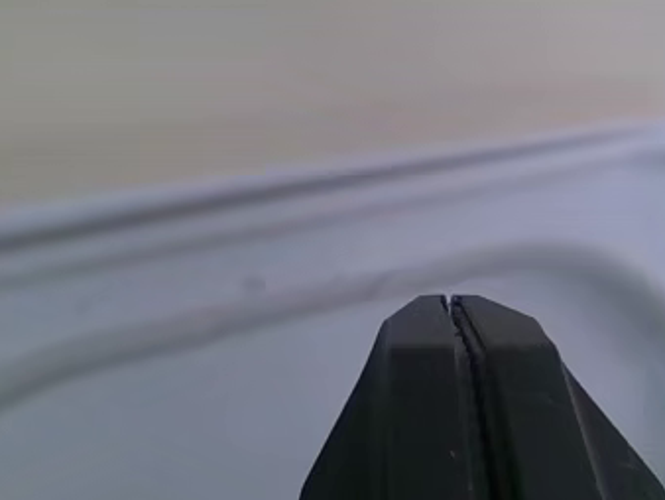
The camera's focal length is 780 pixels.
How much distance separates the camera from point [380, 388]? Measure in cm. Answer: 7.2cm
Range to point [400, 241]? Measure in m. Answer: 0.126m
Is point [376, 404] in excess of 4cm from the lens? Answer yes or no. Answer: Yes
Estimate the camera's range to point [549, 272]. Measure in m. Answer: 0.132m
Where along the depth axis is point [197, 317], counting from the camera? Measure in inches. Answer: 4.3in
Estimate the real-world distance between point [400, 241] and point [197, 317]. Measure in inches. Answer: 1.4in
